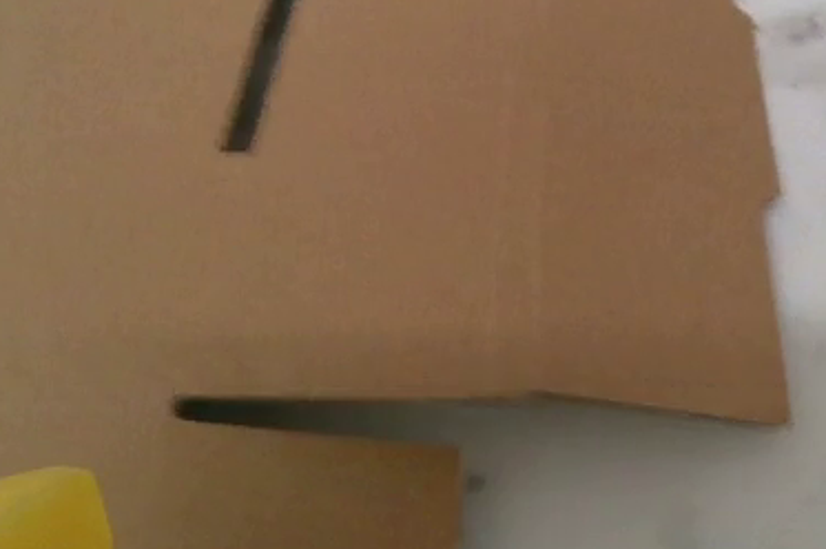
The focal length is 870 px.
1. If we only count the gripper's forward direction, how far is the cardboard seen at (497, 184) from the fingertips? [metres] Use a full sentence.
In the pointing direction, the distance still to close between the jaws and the cardboard seen at (497, 184) is 0.081 metres.
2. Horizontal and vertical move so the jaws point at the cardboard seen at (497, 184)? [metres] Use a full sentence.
The gripper is lined up with the cardboard seen at (497, 184) once it moves 0.007 metres to the left and 0.002 metres up.
